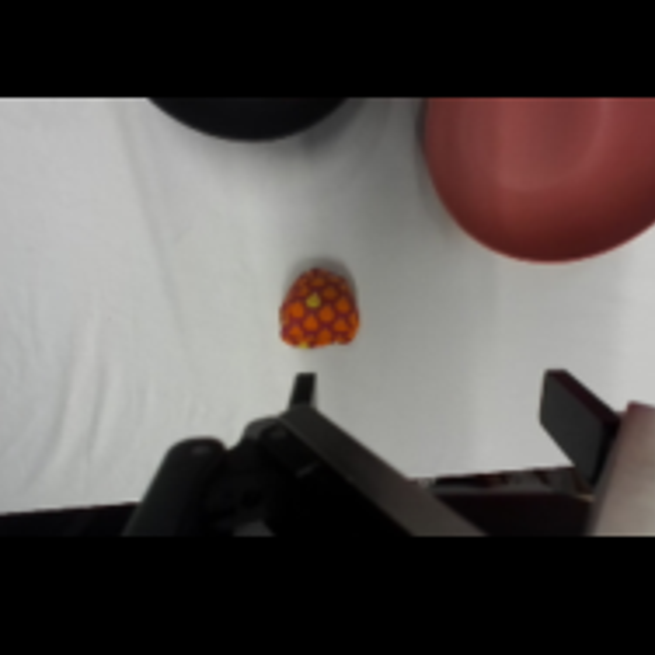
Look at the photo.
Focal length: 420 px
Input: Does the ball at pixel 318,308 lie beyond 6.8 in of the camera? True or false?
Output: true
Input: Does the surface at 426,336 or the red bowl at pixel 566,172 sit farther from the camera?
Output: surface at 426,336
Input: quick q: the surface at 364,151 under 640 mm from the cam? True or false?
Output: true
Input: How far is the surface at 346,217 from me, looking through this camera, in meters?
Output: 0.34
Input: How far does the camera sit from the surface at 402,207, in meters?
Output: 0.33
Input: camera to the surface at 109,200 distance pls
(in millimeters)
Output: 347
